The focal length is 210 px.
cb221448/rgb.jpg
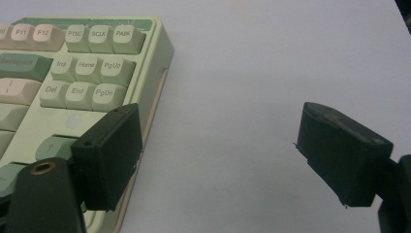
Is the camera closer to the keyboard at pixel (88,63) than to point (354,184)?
no
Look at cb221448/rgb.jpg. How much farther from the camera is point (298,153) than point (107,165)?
6.7 centimetres
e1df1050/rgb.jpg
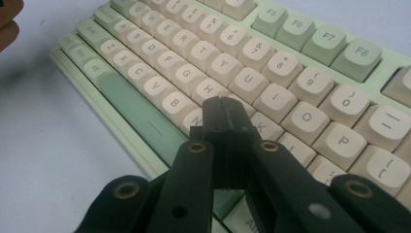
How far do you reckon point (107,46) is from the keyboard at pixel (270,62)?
11.8 centimetres
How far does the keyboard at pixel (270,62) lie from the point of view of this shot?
12.0 centimetres
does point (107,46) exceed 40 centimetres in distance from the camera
no
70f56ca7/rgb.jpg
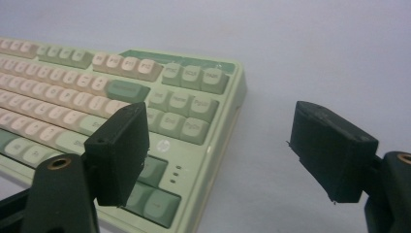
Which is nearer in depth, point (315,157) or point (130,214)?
point (315,157)
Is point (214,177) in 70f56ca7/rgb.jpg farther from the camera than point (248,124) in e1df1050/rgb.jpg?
yes
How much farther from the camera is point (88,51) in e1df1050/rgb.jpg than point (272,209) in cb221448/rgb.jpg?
3.9 centimetres
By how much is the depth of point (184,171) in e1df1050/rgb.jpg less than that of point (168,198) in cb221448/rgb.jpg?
6.6 centimetres
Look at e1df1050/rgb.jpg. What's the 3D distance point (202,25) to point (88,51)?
8.8 centimetres
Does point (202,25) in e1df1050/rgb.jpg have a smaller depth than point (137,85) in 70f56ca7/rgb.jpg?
yes
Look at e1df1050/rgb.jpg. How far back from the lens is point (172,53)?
14.2 centimetres
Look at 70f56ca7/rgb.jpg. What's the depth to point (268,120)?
18.4 centimetres
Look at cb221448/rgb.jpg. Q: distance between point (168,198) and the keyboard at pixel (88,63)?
10.1 centimetres
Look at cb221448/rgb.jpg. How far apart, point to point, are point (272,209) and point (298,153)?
3.8 centimetres
